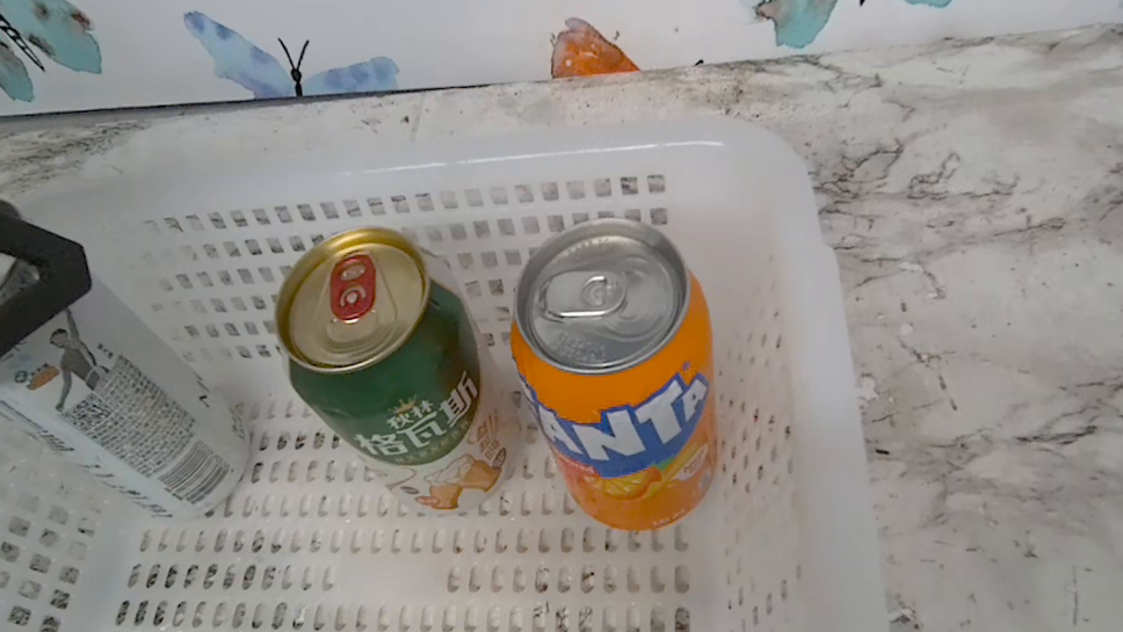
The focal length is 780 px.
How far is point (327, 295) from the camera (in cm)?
25.7
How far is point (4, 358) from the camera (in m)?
0.249
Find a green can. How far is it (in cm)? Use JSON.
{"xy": [374, 328], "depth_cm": 24.7}
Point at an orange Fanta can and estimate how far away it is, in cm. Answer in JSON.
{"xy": [613, 314], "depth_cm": 23.1}
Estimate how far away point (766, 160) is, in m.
0.272
